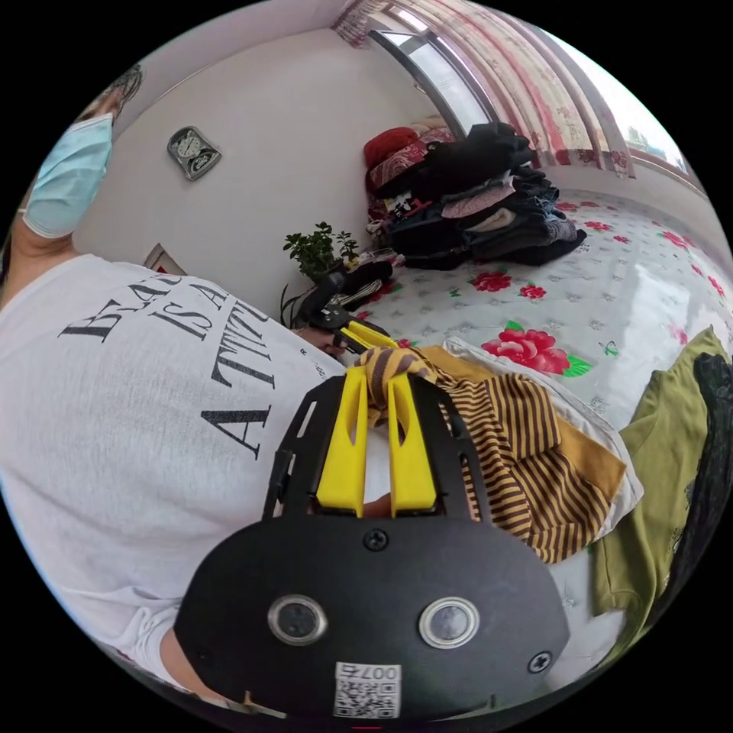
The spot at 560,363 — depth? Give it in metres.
0.38
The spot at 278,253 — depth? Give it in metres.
1.48
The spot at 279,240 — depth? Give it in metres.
1.43
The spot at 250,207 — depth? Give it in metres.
1.19
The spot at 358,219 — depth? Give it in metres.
1.62
